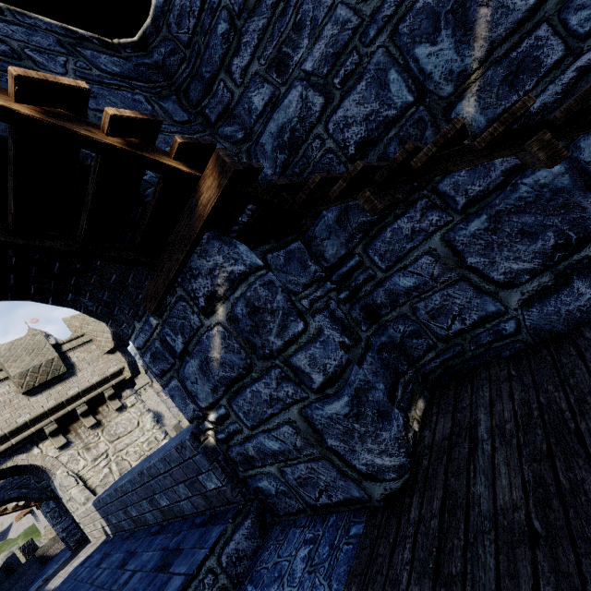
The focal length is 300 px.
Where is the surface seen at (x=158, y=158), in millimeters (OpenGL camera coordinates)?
(-874, 874, -1884)

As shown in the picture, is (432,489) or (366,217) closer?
(432,489)

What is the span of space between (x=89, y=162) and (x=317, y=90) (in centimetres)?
232

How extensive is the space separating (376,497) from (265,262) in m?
2.40

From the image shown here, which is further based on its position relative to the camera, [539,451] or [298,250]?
[298,250]

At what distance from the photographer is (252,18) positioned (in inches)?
127

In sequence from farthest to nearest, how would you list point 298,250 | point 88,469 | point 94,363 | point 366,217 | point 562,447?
1. point 94,363
2. point 88,469
3. point 298,250
4. point 366,217
5. point 562,447

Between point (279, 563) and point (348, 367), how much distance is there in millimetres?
2101

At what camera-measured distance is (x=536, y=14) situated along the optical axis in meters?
2.20

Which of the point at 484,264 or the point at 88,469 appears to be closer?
the point at 484,264

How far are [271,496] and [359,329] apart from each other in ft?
7.12

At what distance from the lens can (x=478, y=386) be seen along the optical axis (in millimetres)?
3012

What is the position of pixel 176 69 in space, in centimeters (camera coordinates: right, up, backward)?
(-154, 294, -384)

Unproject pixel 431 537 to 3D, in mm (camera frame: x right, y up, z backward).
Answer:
(918, -1633, -1991)

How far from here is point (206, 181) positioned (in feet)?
6.72

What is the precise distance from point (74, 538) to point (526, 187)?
21762 millimetres

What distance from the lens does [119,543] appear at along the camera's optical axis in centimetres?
639

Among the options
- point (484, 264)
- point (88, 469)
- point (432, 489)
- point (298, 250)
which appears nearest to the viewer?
point (432, 489)

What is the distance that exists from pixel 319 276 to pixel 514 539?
2.66m

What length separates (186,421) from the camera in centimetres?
5184

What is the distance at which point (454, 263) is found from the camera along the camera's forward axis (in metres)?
3.06

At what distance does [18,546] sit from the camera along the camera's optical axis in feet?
177

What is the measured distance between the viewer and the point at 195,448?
11.6 feet
